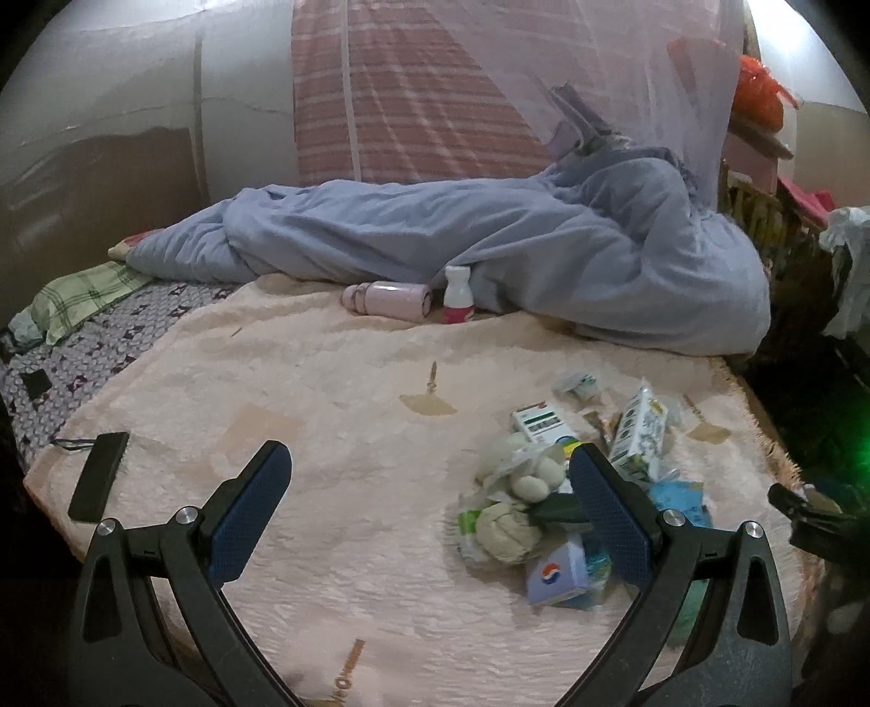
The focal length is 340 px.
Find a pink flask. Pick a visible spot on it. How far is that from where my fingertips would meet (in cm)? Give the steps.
Where the fingertips would meet: pixel (429, 442), depth ≈ 13.1 cm
Pink flask: pixel (400, 300), depth ≈ 54.0 cm
Ahead = object depth − fingertip depth = 54.0 − 13.1 = 40.9 cm
Right of the fingertips ≈ -4.9 cm
Down from the fingertips ≈ -12.4 cm
Distance = √(ahead² + right² + down²) = √(40.9² + (-4.9)² + (-12.4)²) = 43.0 cm
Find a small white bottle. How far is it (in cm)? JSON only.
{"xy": [457, 295], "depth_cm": 51.7}
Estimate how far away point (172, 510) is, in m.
0.247
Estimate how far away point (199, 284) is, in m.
0.740
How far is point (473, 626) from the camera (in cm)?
18.8
